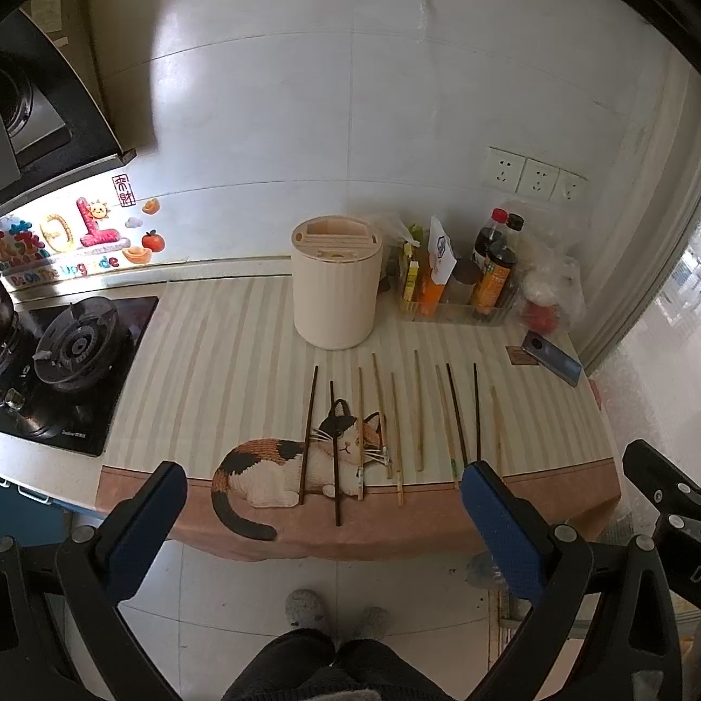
### To put the gas stove at pixel (66, 365) dead centre, is aiming the camera a bit more to the right the correct fix?
No

### If this photo were rotated 180 degrees, which side would the gas stove at pixel (66, 365) be on, left or right?
Right

